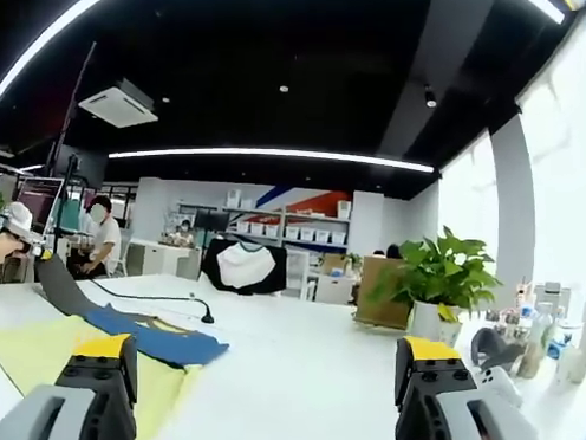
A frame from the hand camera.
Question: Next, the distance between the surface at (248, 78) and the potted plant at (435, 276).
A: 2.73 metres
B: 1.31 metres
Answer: A

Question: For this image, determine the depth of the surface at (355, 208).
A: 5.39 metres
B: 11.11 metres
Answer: A

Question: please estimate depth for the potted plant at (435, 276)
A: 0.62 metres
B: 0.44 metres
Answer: A

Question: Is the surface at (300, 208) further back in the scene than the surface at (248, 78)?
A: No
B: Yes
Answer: B

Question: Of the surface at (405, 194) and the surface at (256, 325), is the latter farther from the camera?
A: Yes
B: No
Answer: B

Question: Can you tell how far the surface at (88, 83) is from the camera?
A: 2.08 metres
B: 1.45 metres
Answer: A

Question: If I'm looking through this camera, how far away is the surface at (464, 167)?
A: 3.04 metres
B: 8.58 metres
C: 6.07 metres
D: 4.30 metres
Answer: A

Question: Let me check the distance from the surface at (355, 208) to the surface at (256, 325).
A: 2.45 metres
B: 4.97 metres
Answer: B

